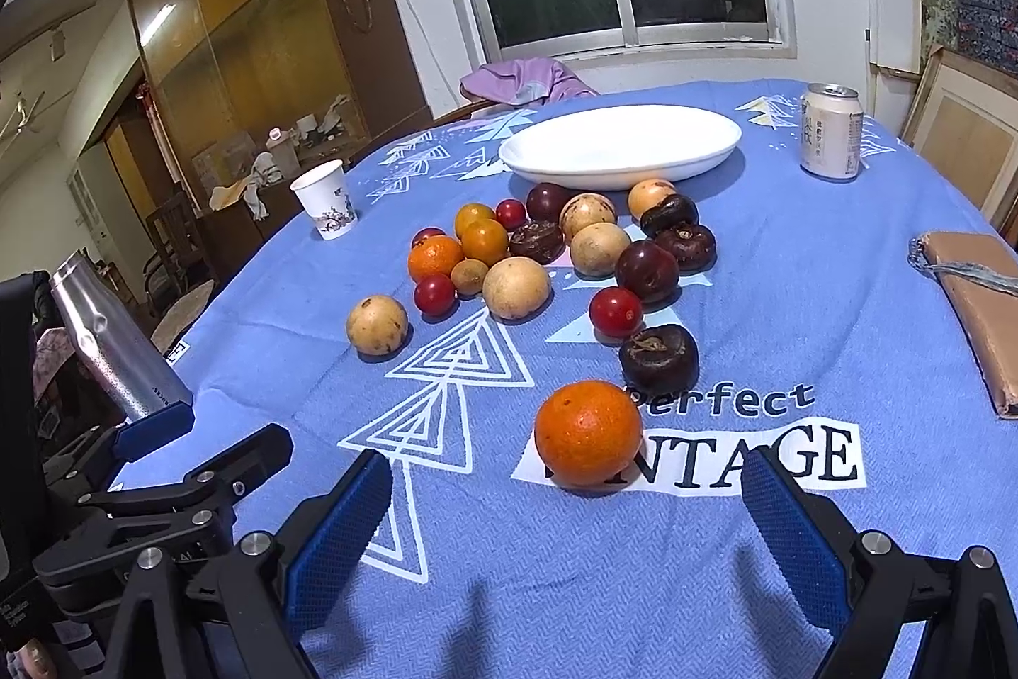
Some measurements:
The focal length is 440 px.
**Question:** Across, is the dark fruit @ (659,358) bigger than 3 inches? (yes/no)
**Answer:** No

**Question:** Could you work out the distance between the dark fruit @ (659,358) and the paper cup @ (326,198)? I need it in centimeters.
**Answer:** About 44.4 centimeters

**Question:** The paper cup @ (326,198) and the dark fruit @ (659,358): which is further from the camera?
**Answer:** The paper cup

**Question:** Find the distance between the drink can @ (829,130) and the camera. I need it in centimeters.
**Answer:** About 32.5 centimeters

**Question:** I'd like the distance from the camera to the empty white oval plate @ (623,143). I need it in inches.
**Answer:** About 19.0 inches

